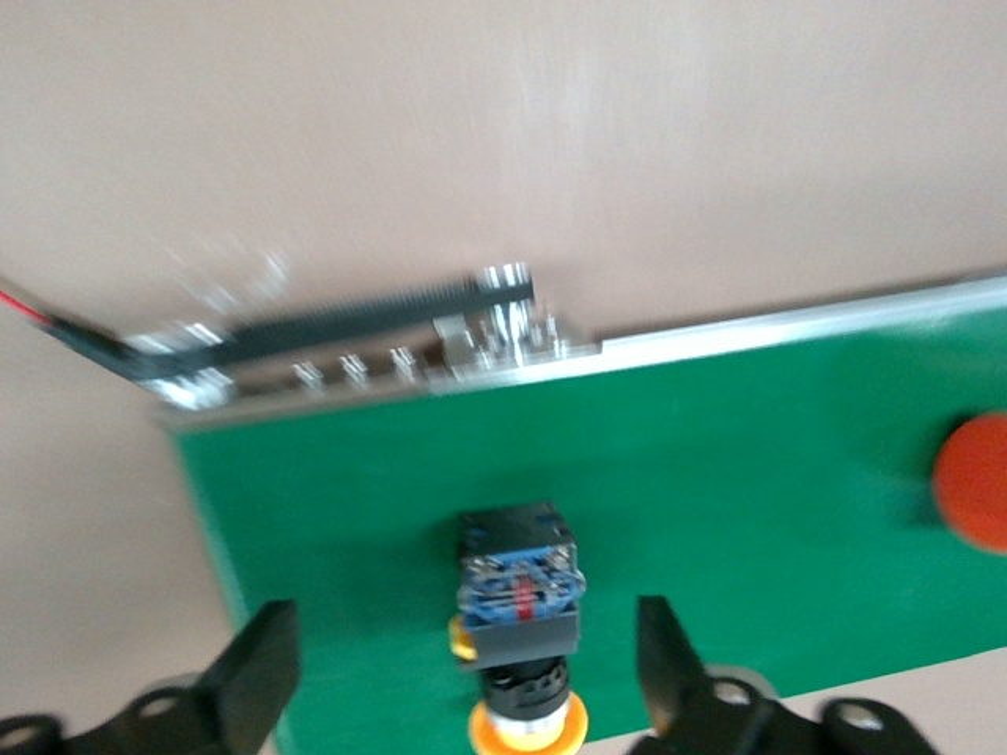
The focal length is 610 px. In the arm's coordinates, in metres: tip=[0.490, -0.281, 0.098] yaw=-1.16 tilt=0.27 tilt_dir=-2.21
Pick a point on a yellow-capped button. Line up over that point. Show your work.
Yellow-capped button: at (520, 614)
Going straight down, the gripper lands at: (465, 577)
Error right in the image ≈ 0.016 m
Error up in the image ≈ -0.013 m
Image right, in the arm's axes = (cos(yaw), sin(yaw)) = (cos(-1.16), sin(-1.16)) = (0.399, -0.917)
Image up, in the arm's axes = (-sin(yaw), cos(yaw)) = (0.917, 0.399)
Move = error right · image right + error up · image up = 0.016 · (0.399, -0.917) + (-0.013) · (0.917, 0.399) = (-0.006, -0.020) m
Target = tip + move = (0.490, -0.281) + (-0.006, -0.020) = (0.484, -0.301) m
Length of the move = √((-0.006)² + (-0.020)²) = 0.021 m
Lined up already (within 0.02 m)? 0.021 ≥ 0.02, so no
